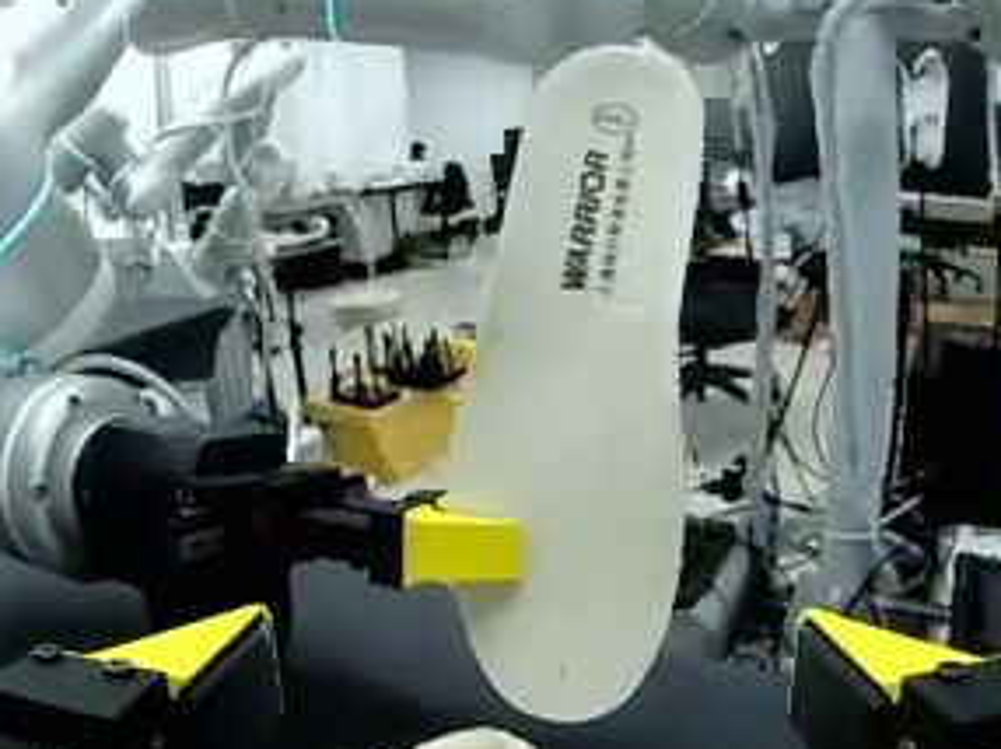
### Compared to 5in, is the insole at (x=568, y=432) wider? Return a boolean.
false

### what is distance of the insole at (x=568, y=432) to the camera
0.253m

